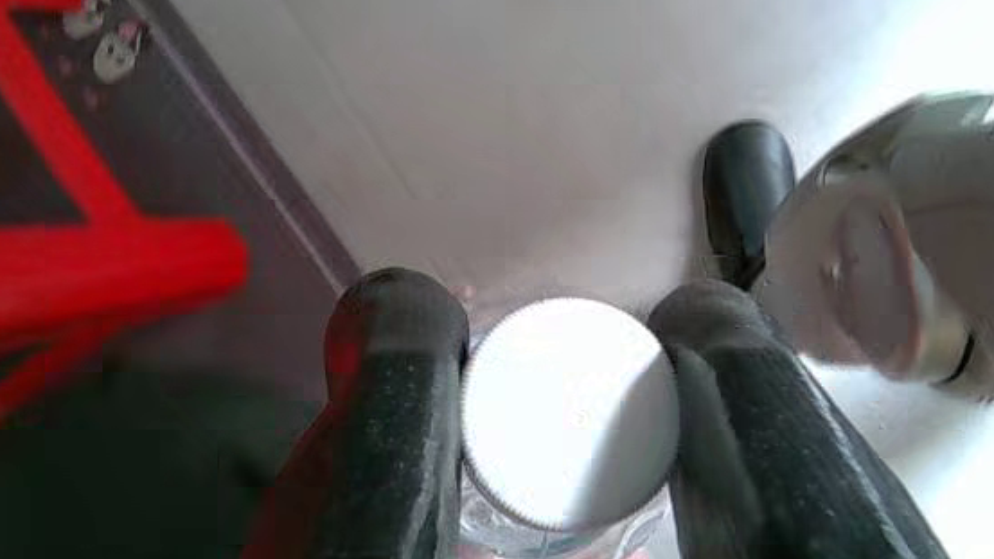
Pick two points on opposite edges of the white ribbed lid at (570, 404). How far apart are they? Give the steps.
Physical span ≈ 2.6 cm
Opposite edges: (570, 299), (570, 529)
Span in pixels = 529 - 299 = 230 px
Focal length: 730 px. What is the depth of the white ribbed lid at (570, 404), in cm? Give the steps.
Depth = focal length · physical span / span in pixels = 730 · 2.6 / 230 = 8.3 cm
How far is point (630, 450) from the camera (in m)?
0.083
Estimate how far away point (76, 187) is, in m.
0.581
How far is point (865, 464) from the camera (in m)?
0.062
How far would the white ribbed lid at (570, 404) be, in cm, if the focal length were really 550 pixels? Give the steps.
Depth = focal length · physical span / span in pixels = 550 · 2.6 / 230 = 6.2 cm
